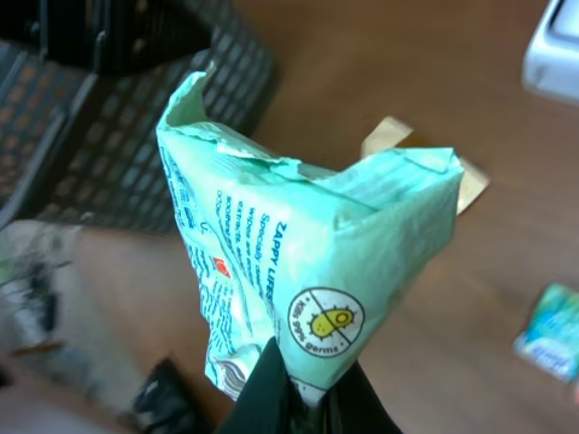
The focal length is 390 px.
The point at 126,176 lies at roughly 52.8 centimeters from the camera.
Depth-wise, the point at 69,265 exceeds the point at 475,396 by 48.8 centimeters.
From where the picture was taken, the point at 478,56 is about 47.8 centimeters away.
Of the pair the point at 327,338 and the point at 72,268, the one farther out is the point at 72,268.
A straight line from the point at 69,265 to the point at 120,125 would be 52.3 centimeters long.
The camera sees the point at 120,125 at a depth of 48.3 centimeters.
